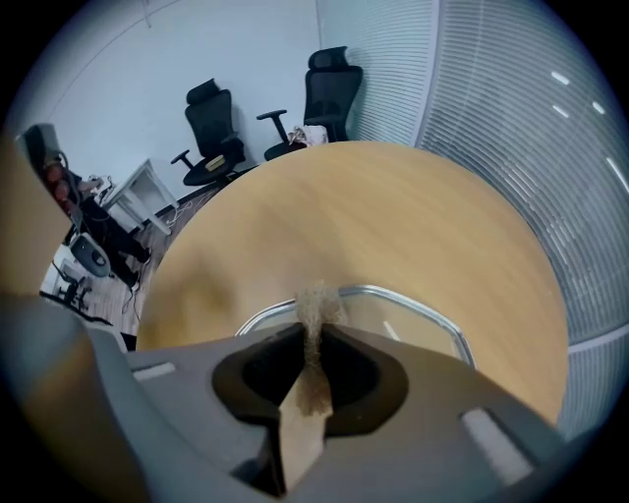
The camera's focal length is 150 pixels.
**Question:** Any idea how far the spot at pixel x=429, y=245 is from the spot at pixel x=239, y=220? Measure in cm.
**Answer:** 31 cm.

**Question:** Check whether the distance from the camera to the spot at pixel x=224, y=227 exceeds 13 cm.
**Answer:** Yes.

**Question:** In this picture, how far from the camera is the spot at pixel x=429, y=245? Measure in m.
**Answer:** 0.20 m.

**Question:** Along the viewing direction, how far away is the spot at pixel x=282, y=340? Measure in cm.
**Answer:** 8 cm.

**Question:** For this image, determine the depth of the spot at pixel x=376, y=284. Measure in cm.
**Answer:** 17 cm.

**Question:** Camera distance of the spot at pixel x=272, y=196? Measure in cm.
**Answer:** 26 cm.

